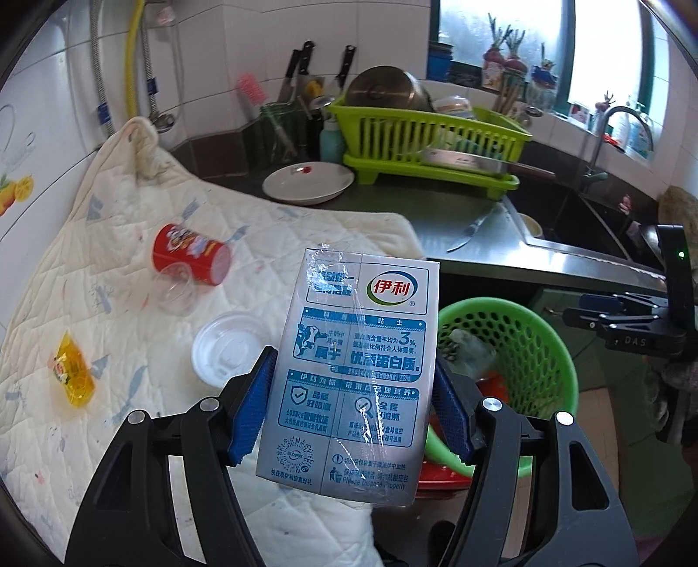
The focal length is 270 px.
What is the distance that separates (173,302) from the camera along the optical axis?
321 millimetres

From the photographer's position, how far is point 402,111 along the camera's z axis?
41.2 cm

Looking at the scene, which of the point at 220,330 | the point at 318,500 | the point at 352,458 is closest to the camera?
the point at 352,458

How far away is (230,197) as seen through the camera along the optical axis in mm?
444

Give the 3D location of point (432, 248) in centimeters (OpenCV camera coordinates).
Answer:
(13.0, -5.3, 41.4)

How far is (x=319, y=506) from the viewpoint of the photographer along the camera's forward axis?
6.74 inches

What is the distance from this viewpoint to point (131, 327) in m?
0.288

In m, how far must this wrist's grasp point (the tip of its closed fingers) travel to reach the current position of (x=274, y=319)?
0.197

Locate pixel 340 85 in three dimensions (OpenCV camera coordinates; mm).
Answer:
(-31, -563, 623)

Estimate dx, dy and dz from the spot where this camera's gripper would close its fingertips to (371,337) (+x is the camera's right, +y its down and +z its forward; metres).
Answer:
(0.008, -0.013, -0.026)

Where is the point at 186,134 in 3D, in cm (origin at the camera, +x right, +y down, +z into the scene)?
(-45.0, -40.2, 55.4)

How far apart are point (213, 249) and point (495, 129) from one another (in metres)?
0.531

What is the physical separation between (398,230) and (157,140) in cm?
41.0

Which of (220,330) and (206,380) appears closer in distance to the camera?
(206,380)

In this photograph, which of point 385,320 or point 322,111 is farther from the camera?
point 322,111

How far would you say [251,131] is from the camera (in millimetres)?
577

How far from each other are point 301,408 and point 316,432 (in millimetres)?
11

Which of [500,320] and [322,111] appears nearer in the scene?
[500,320]

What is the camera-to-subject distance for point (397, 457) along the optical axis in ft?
0.267

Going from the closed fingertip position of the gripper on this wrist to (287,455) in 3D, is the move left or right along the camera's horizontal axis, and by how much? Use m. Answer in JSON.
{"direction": "left", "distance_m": 0.023}

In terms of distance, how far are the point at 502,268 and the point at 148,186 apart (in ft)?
2.090

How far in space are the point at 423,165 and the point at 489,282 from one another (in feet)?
0.869

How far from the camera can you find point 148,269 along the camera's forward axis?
356 millimetres

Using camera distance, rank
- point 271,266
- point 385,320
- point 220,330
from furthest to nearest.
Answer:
point 271,266 → point 220,330 → point 385,320

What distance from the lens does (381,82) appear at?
0.429 meters

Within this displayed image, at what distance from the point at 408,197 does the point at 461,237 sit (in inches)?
5.98

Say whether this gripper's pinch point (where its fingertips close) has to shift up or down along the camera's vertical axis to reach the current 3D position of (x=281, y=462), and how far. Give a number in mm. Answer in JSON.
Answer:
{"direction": "down", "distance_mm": 33}
